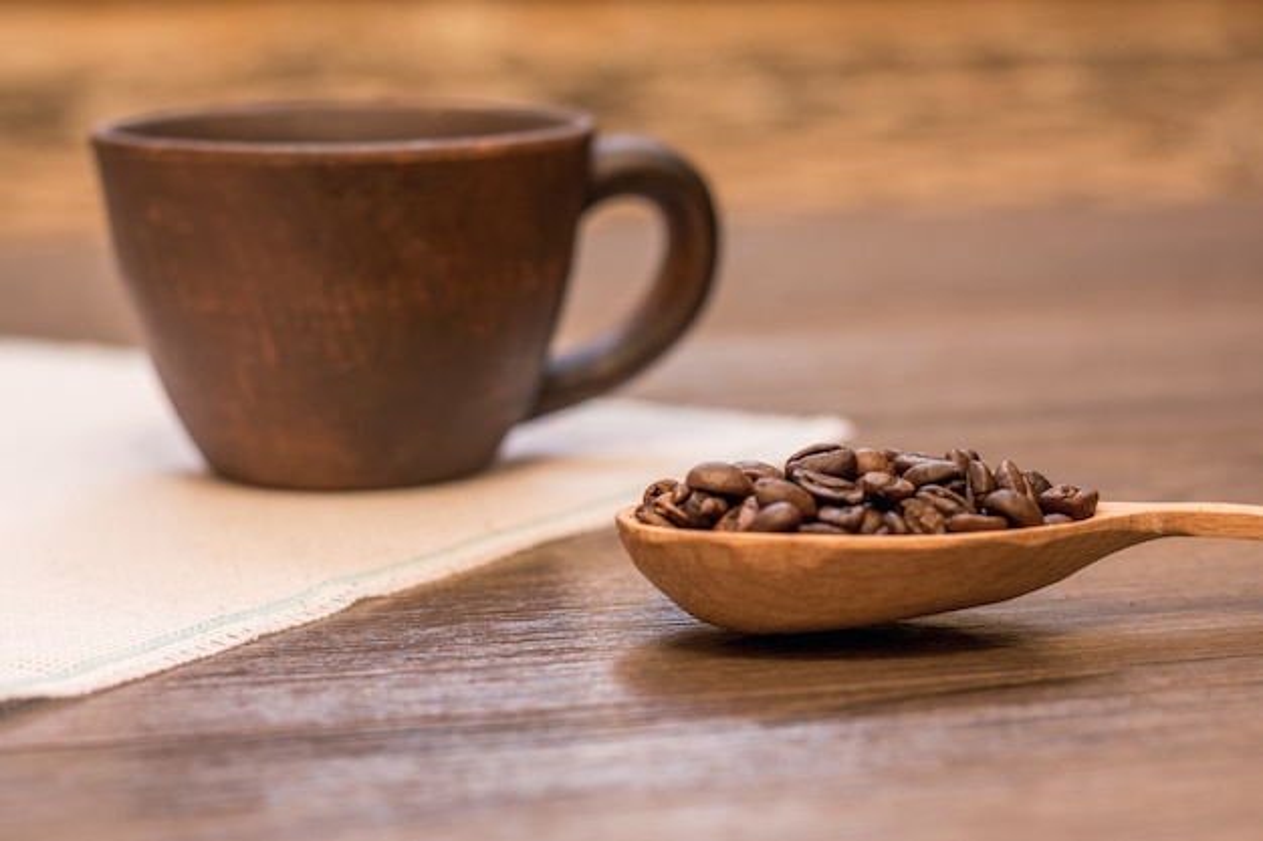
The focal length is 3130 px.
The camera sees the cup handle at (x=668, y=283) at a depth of 61 cm.
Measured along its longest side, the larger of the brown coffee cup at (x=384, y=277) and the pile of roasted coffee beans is the brown coffee cup.
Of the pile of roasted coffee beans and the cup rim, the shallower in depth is the pile of roasted coffee beans.
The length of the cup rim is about 9 cm.
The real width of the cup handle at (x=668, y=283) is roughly 3 cm.
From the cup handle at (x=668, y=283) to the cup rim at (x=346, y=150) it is 9 cm.
